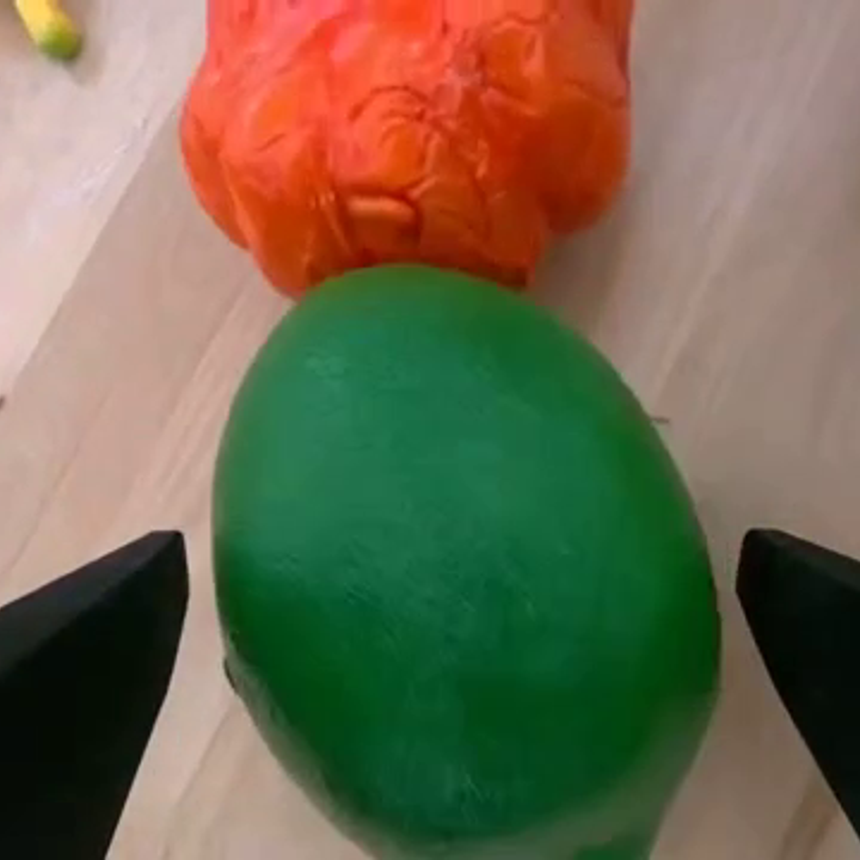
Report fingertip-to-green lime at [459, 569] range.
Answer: 2.3 centimeters
